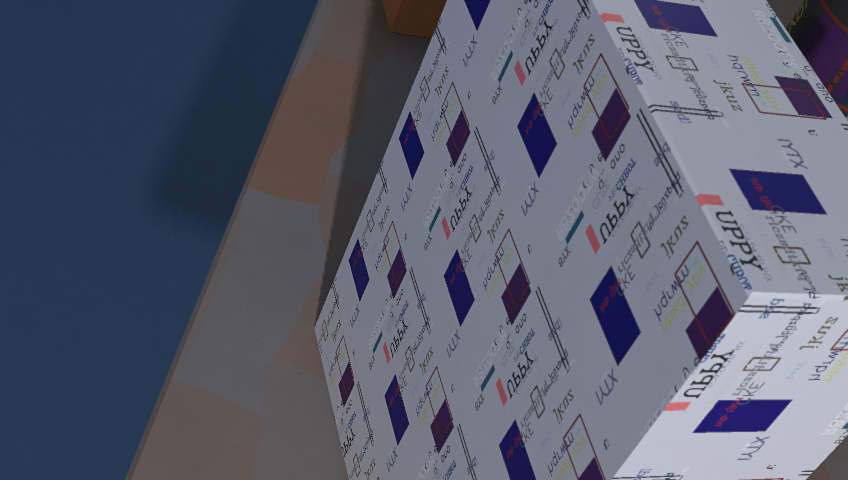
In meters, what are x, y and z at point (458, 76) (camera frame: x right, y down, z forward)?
(0.010, -0.048, 0.365)

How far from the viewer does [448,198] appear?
36.7cm

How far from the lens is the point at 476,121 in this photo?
352 mm

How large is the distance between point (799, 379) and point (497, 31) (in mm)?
131

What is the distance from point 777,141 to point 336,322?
0.217 m

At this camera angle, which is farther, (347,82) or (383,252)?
(347,82)

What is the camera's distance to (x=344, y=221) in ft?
1.731

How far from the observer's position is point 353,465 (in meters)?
0.432

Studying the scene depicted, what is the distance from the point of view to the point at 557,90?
0.309 m

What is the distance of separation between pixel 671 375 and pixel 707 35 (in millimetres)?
90

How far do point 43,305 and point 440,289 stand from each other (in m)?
0.990

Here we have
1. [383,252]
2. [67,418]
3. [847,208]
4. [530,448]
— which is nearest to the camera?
[847,208]

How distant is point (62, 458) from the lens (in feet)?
3.805

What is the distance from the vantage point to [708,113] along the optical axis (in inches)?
10.84

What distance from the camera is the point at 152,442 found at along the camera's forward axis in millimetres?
421

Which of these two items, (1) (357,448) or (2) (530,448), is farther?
(1) (357,448)

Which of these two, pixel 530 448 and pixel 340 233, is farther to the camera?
pixel 340 233

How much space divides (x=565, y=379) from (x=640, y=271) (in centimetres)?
4.1

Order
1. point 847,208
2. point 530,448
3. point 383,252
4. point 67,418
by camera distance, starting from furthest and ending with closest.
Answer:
1. point 67,418
2. point 383,252
3. point 530,448
4. point 847,208

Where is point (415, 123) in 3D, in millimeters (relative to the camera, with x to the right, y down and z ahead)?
(-3, -37, 394)

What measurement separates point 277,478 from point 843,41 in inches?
13.43

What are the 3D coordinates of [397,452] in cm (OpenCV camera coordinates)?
(-0.8, 6.8, 39.5)

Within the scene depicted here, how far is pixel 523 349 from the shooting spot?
31.9 centimetres
